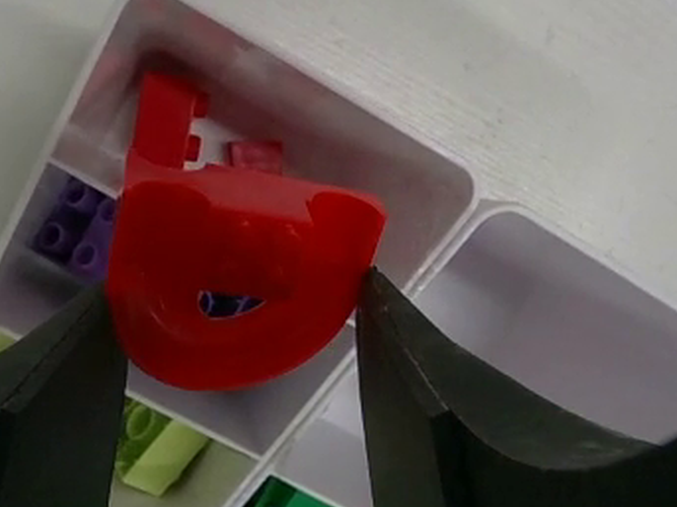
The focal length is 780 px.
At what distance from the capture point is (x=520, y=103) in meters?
0.328

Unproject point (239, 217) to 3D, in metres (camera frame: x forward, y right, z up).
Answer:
(0.136, -0.017, 0.006)

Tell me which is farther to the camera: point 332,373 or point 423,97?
point 423,97

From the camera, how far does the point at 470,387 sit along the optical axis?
9.2 cm

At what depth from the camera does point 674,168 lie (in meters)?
0.349

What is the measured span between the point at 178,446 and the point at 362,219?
0.158 meters

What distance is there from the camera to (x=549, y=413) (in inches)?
3.35

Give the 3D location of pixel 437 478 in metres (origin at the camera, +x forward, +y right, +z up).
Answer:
(0.077, 0.009, -0.021)

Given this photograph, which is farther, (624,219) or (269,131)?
(624,219)

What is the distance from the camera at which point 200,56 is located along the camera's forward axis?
0.766ft

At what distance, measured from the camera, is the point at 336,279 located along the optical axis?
14.5cm

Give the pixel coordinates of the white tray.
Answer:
(316, 101)

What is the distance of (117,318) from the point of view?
0.427ft

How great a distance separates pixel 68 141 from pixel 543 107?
211 millimetres

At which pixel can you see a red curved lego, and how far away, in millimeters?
[227,255], 138 millimeters

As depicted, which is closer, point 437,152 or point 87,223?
point 437,152

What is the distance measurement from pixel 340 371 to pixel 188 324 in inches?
3.20

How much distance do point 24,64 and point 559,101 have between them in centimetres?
21.7

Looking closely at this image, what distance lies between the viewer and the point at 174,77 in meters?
0.265
